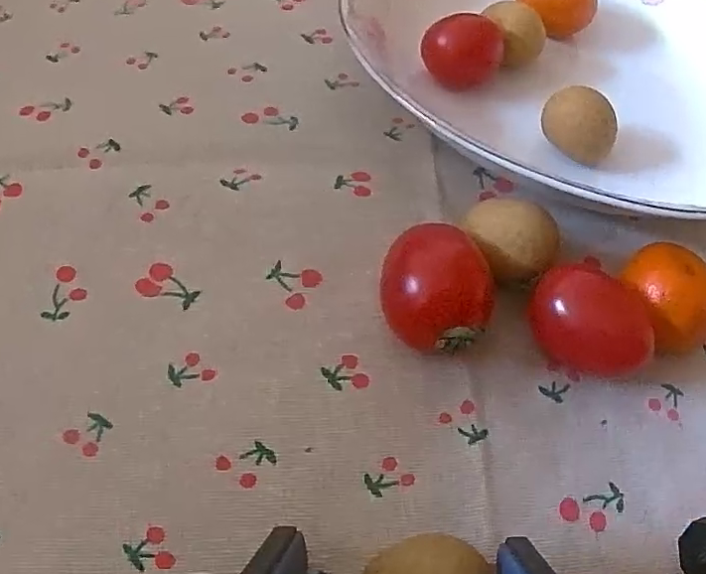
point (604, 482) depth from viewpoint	7 in
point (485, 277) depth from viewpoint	7 in
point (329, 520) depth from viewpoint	7 in
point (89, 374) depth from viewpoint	7 in
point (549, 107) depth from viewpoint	9 in
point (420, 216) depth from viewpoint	9 in
